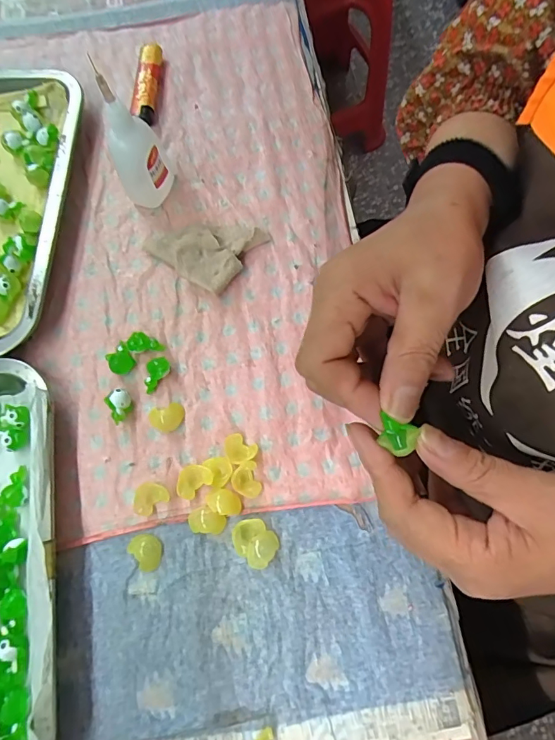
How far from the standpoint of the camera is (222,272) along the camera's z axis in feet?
1.11

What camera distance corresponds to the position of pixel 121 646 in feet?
0.90

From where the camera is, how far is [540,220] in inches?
8.68

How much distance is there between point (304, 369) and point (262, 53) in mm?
327

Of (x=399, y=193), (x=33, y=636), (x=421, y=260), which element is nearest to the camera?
(x=421, y=260)

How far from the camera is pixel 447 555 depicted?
21.1cm

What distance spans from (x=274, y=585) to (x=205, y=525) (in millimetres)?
56

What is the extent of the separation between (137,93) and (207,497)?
331 millimetres

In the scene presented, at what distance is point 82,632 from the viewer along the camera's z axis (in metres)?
0.28

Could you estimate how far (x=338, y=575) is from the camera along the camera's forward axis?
278 mm

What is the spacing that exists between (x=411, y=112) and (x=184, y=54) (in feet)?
0.72

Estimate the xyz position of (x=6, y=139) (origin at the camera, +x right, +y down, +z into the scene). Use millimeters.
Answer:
(-222, -188, 370)

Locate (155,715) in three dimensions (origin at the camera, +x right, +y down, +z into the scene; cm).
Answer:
(-7.1, 20.1, 26.3)

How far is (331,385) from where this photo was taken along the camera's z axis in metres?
0.22

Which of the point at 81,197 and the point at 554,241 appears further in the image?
the point at 81,197

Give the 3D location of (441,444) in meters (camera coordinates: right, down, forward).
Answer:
(0.081, 0.037, 0.223)

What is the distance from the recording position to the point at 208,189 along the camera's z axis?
14.43 inches

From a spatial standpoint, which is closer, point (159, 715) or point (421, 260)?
point (421, 260)

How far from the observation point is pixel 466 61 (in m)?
0.27

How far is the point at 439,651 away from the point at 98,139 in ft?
1.50

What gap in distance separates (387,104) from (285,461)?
3.867ft

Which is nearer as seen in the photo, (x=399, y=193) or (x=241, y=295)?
(x=241, y=295)

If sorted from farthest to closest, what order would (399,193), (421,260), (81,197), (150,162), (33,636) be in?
(399,193), (81,197), (150,162), (33,636), (421,260)
